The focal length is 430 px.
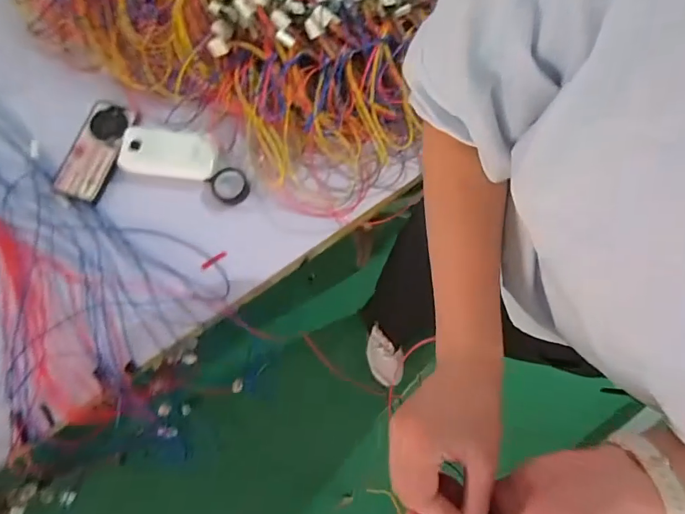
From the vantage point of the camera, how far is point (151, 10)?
2.096 ft

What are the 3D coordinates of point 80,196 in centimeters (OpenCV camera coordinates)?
(-39.0, -8.9, 64.5)

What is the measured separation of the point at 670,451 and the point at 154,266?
24.03 inches

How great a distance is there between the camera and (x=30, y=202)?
65.1 cm

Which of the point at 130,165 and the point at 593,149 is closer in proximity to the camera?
the point at 593,149

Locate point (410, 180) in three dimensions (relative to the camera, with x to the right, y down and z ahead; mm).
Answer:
(103, -116, 661)

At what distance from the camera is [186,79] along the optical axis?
665 millimetres

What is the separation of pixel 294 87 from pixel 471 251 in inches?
15.04

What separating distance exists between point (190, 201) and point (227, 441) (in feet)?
2.79

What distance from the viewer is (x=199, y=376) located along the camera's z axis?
46.83 inches

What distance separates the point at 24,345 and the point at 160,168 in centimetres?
31.0

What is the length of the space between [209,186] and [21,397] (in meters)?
0.38

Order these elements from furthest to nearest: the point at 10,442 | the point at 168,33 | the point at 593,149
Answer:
the point at 168,33 → the point at 10,442 → the point at 593,149

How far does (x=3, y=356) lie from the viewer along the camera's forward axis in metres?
0.60

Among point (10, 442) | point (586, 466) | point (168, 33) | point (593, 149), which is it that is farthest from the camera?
point (168, 33)

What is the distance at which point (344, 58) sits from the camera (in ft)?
2.10

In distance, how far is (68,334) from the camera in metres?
0.59

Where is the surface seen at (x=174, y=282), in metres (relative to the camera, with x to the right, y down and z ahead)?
(-0.243, 0.037, 0.626)

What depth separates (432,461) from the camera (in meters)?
0.30

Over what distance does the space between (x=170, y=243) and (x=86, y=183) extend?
0.504 ft

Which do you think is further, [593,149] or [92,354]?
[92,354]

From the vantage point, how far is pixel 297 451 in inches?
50.27
